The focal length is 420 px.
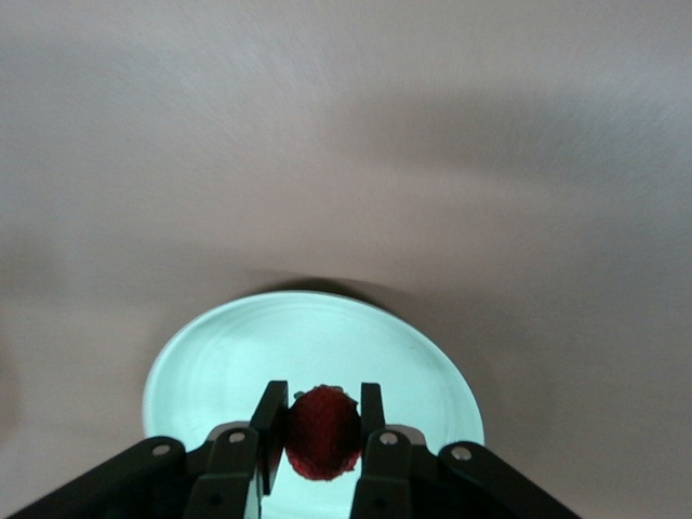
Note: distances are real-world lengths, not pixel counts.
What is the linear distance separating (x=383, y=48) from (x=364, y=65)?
0.011m

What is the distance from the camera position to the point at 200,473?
0.108 metres

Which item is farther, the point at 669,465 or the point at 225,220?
the point at 669,465

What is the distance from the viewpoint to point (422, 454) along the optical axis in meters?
0.118

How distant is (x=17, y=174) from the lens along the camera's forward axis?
8.86 inches

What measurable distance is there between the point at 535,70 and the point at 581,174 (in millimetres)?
53

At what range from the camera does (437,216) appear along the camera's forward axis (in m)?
0.212

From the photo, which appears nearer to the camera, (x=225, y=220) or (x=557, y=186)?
(x=557, y=186)

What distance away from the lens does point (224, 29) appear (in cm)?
19.0

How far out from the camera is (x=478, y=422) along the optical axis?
227 millimetres

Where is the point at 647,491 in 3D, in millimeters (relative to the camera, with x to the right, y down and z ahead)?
(188, 143, 262)

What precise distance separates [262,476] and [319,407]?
2.8cm

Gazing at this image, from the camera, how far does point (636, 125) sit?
18.9cm

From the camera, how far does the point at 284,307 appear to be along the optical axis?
0.223 meters

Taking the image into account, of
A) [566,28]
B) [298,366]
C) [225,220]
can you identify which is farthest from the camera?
[298,366]

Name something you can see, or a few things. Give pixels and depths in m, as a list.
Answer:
- pale mint plate [216, 357]: 0.244 m
- strawberry [322, 433]: 0.136 m

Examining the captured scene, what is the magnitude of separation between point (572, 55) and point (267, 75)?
0.448ft

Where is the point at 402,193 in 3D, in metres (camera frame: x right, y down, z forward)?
(0.027, -0.036, 0.210)
